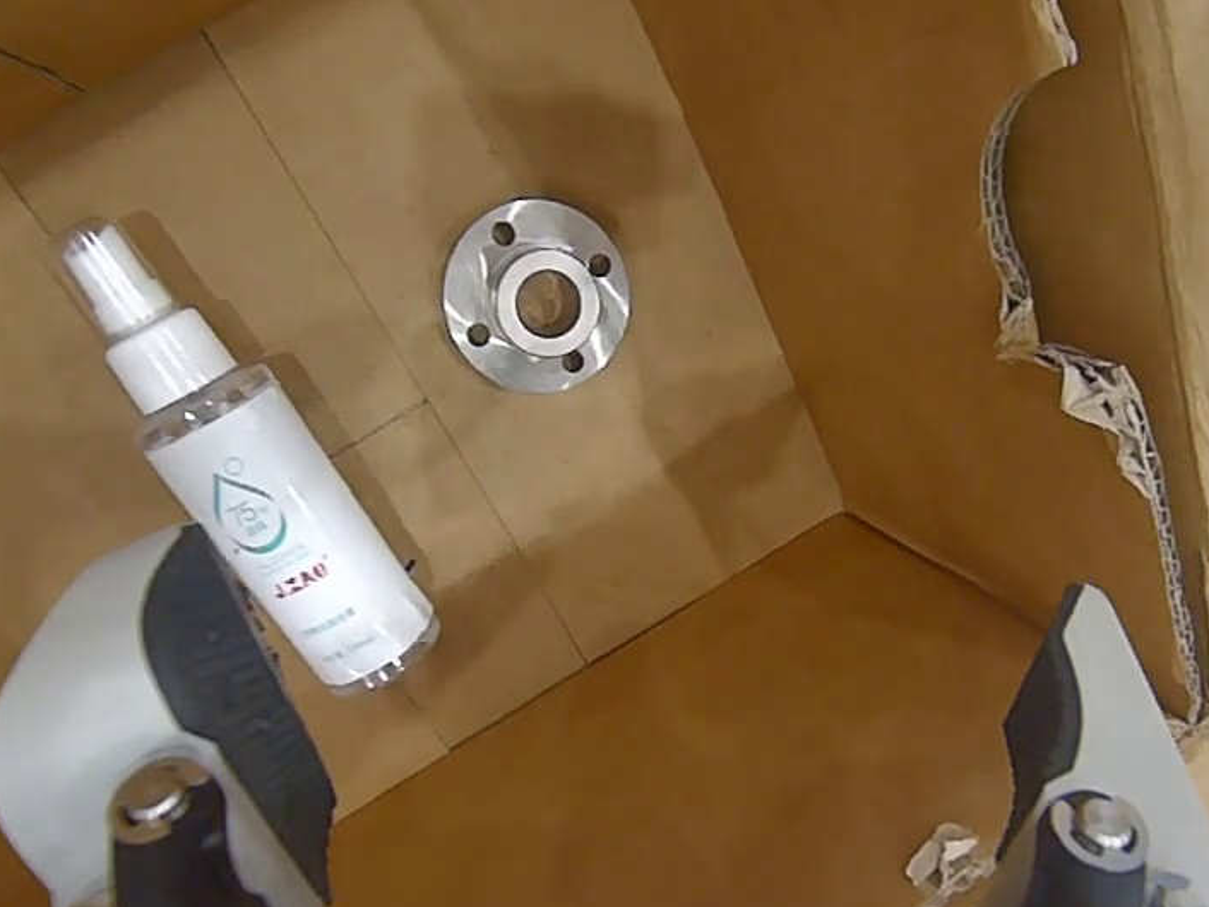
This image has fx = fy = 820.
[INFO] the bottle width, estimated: 4 centimeters
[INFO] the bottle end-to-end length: 14 centimeters
